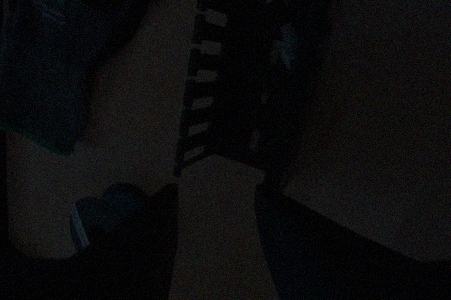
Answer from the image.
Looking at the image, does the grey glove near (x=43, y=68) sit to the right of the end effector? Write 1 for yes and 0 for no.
0
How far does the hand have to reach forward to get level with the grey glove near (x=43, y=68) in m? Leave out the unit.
0.138
